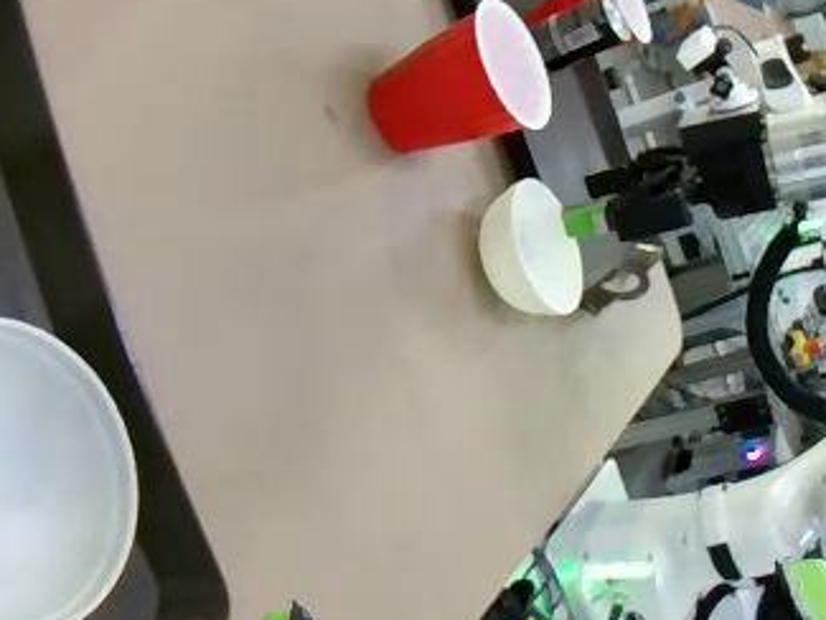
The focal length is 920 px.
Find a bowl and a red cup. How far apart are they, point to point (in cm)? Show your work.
Bowl: pixel (529, 252), depth ≈ 75.8 cm
Red cup: pixel (471, 82), depth ≈ 61.7 cm
Offset in the image plane ≈ 12.3 cm
Depth offset = 75.8 − 61.7 = 14.1 cm
Distance = √(offset in the image plane² + depth offset²) = √(12.3² + 14.1²) = 18.7 cm
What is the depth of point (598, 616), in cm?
98.5
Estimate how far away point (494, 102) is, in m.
0.621
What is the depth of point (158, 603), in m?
0.401
